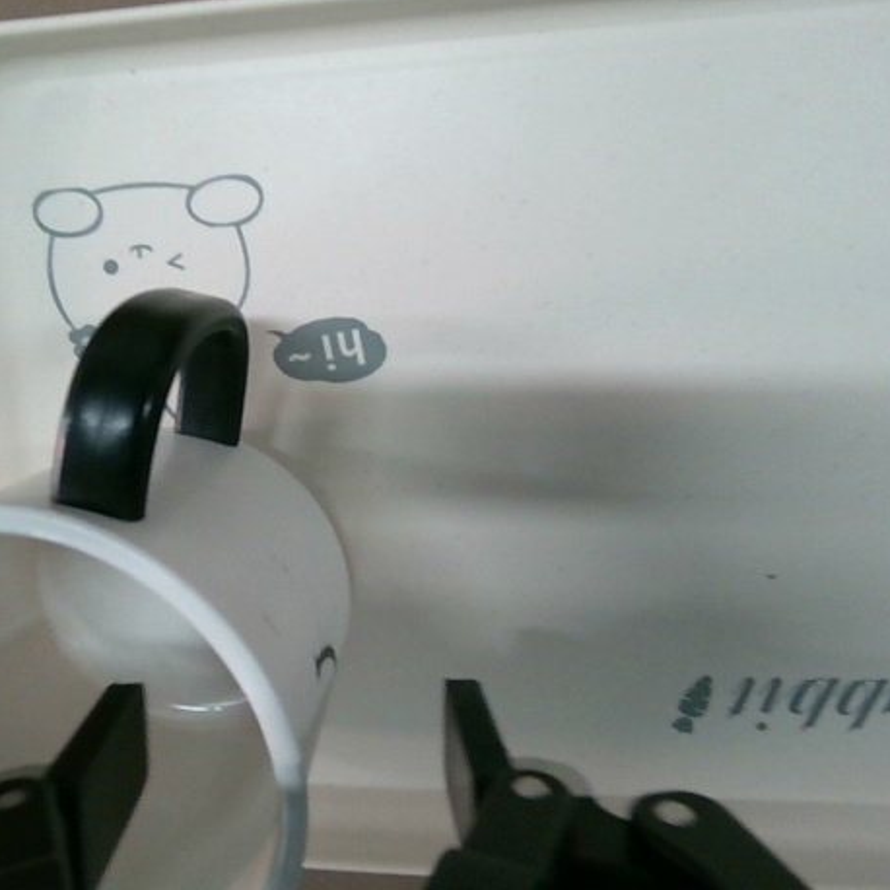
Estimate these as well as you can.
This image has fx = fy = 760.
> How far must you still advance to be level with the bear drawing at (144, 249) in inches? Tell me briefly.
1.3 in.
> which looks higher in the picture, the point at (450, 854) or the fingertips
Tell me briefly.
In the picture, the fingertips appear higher than the point at (450, 854).
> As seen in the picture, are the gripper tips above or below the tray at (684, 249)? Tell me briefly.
In the picture, the gripper tips are below the tray at (684, 249).
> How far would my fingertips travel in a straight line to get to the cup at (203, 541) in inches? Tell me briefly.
I estimate 2.3 in.
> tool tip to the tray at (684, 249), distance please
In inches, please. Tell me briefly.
Around 5.4 in, I'd say.
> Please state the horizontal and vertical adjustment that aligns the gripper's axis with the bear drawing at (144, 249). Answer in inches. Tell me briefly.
Go 1.5 in to the left and 4.1 in up.
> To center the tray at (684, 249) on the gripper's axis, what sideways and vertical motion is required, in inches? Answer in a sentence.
It's 3.5 in to the right and 4.1 in up in the gripper's frame.
